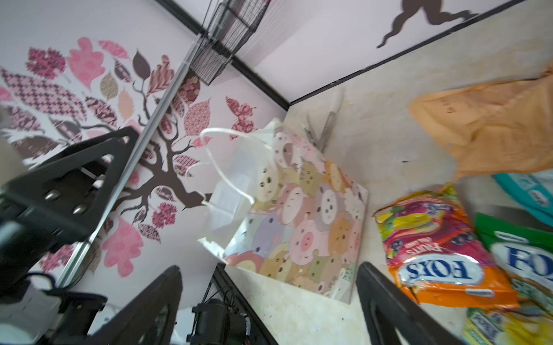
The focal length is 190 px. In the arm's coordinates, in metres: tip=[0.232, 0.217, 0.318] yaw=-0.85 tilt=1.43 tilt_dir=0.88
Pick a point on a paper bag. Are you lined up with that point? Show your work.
Paper bag: pixel (490, 122)
Where the gripper would land, going straight down: below the image
Gap right in the image ~ 0.173 m
Gap up in the image ~ 0.178 m
Image right, in the arm's axes = (cos(yaw), sin(yaw)) = (cos(-0.85), sin(-0.85)) = (0.660, -0.751)
Image up, in the arm's axes = (-sin(yaw), cos(yaw)) = (0.751, 0.660)
Move = gap right * image right + gap up * image up = 0.173 * (0.660, -0.751) + 0.178 * (0.751, 0.660) = (0.248, -0.012) m
Target = tip + move = (0.232, 0.217) + (0.248, -0.012) = (0.480, 0.205) m
Distance to move = sqrt(0.248**2 + (-0.012)**2) = 0.248 m
Lined up (within 0.02 m)? 0.248 >= 0.02, so no
